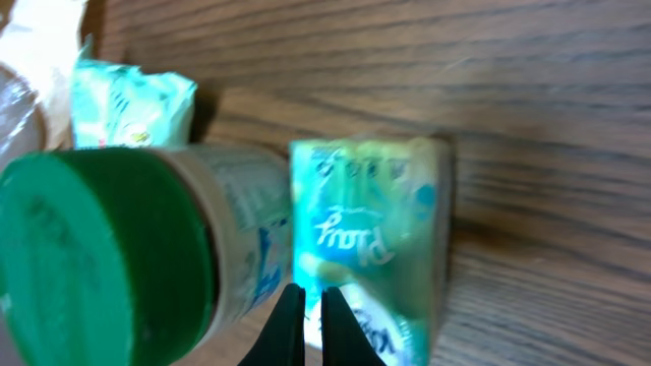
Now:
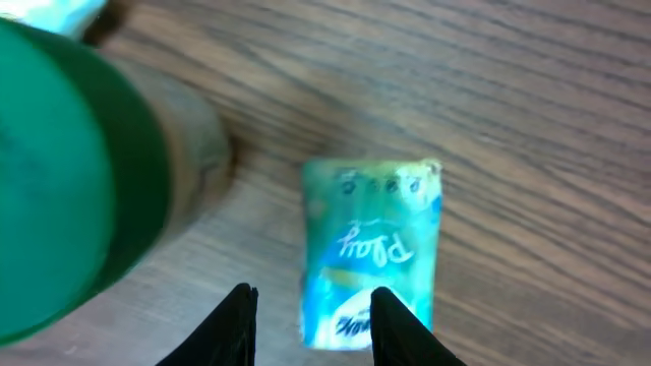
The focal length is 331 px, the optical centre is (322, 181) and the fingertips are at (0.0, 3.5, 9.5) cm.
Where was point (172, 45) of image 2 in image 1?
[251, 115]
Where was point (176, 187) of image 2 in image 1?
[220, 258]
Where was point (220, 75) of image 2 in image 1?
[290, 130]
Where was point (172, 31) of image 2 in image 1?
[250, 103]
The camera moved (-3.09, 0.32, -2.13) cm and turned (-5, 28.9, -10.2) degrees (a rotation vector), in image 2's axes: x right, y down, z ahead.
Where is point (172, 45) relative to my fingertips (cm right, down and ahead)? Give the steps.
In image 1: (251, 115)
Lens distortion: small
Corrected for the turn = (251, 115) rotated by (5, -28.9, 10.2) degrees = (52, 27)
Shift in x = 52 - 172 = -120 px
Pixels from centre = 52 - 322 = -270 px
Depth = (focal length · move right - pixels from centre · move ahead) / shift = (331 · (-3.09) - (-270) · (-2.13)) / (-120) = (-1022.79 - 575.1) / (-120) = -1597.89 / (-120) = 13.3 cm
Right of the camera = (x - centre x) · depth / focal length = (172 - 322) · 13.3 / 331 = -6.0 cm
Down from the camera = (y - centre y) · depth / focal length = (45 - 181) · 13.3 / 331 = -5.5 cm
From the fingertips = (right, down, depth) - fingertips = (-6.0, -5.5, 13.3) - (0.0, 3.5, 9.5) = (-6.0, -9.0, 3.8) cm
Would the fingertips close on that exact spot? no
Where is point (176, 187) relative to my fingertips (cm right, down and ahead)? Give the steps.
In image 1: (220, 258)
Lens distortion: small
Corrected for the turn = (220, 258) rotated by (5, -28.9, 10.2) degrees = (-32, 206)
Shift in x = -32 - 176 = -208 px
Pixels from centre = -32 - 322 = -354 px
Depth = (focal length · move right - pixels from centre · move ahead) / shift = (331 · (-3.09) - (-354) · (-2.13)) / (-208) = (-1022.79 - 754.02) / (-208) = -1776.81 / (-208) = 8.5 cm
Right of the camera = (x - centre x) · depth / focal length = (176 - 322) · 8.5 / 331 = -3.7 cm
Down from the camera = (y - centre y) · depth / focal length = (187 - 181) · 8.5 / 331 = 0.2 cm
From the fingertips = (right, down, depth) - fingertips = (-3.7, 0.2, 8.5) - (0.0, 3.5, 9.5) = (-3.7, -3.3, -1.0) cm
Would the fingertips close on that exact spot? no
